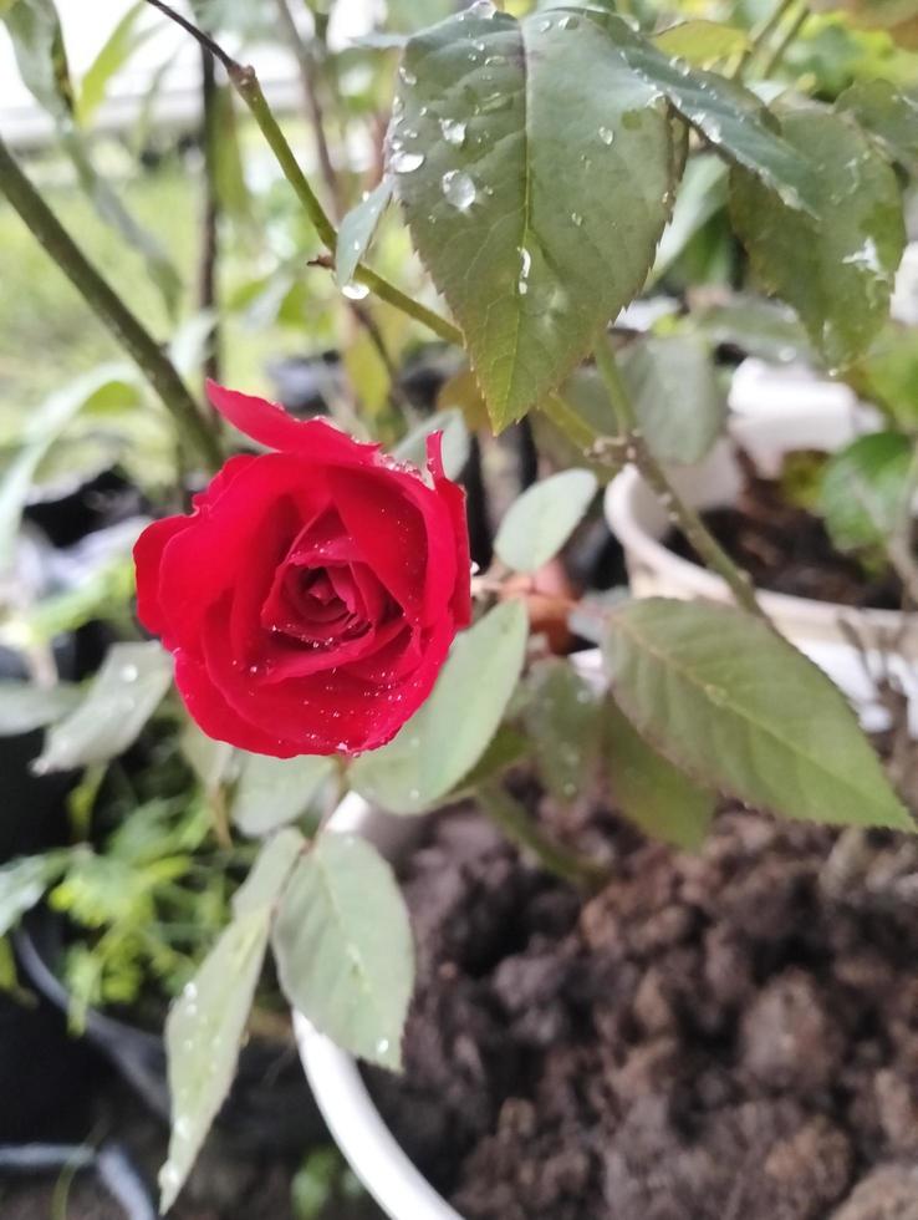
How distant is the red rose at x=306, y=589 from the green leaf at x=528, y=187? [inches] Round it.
About 3 in.
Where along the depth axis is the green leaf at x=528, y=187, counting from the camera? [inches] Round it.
About 10 in.
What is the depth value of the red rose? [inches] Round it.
About 11 in.
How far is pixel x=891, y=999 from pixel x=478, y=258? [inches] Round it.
About 9 in.
